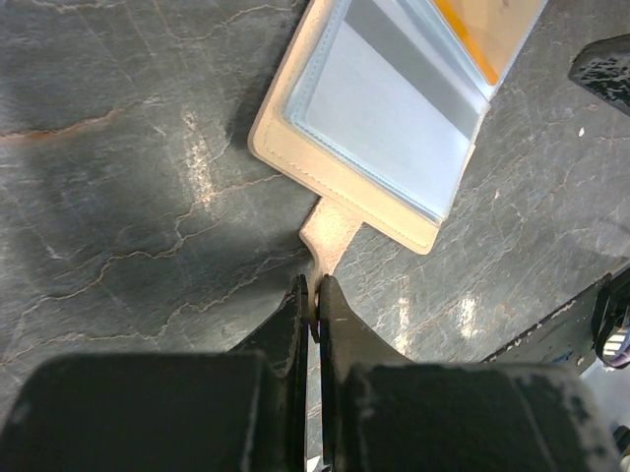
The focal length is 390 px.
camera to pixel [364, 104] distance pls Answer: Maybe 13.8 centimetres.
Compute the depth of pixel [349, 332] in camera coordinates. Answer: Looks like 9.1 centimetres.
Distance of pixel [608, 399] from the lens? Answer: Depth: 50.9 centimetres.
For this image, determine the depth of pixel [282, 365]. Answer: Estimated at 6.9 centimetres.
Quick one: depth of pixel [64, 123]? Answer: It's 9.6 centimetres away.
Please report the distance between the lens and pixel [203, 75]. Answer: Approximately 11.1 centimetres.
